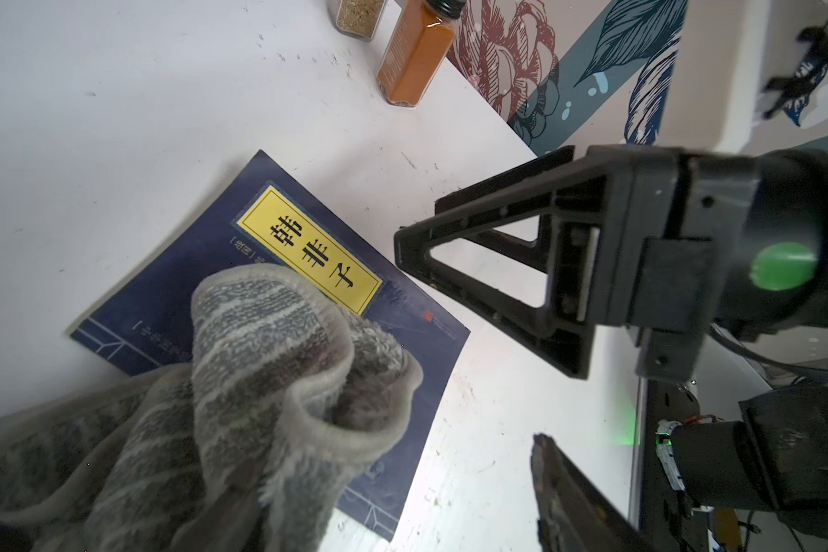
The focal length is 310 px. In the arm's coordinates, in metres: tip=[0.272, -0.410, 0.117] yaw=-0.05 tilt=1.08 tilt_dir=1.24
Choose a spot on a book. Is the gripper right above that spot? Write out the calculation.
Book: pixel (164, 289)
Spot straight below the gripper: (321, 463)
Offset right in the image ≈ -0.096 m
Offset up in the image ≈ 0.073 m
Image right, in the arm's axes = (cos(yaw), sin(yaw)) = (cos(-0.05), sin(-0.05)) = (0.999, -0.050)
Image up, in the arm's axes = (-sin(yaw), cos(yaw)) = (0.050, 0.999)
Move = offset right * image right + offset up * image up = -0.096 * (0.999, -0.050) + 0.073 * (0.050, 0.999) = (-0.092, 0.078) m
Goal = tip + move = (0.272, -0.410) + (-0.092, 0.078) = (0.180, -0.332) m
Distance to move = sqrt((-0.092)^2 + 0.078^2) = 0.121 m
Lined up (within 0.02 m)? 0.121 >= 0.02, so no
